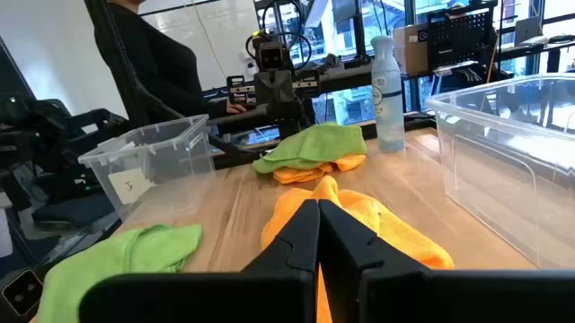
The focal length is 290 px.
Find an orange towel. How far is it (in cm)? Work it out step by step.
Position in the image: (288, 175)
Opposite edges: (274, 177), (362, 162)
Size in pixels = sqrt((362 - 274)^2 + (177 - 162)^2) = 89 px
Physical size: about 18.6 cm
Depth = focal length * physical size / size in pixels = 290 * 18.6 / 89 = 60.6 cm
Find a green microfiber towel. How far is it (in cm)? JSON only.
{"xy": [153, 249], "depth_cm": 38.1}
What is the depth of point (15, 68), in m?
2.189
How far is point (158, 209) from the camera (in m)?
0.541
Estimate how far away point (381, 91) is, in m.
0.605
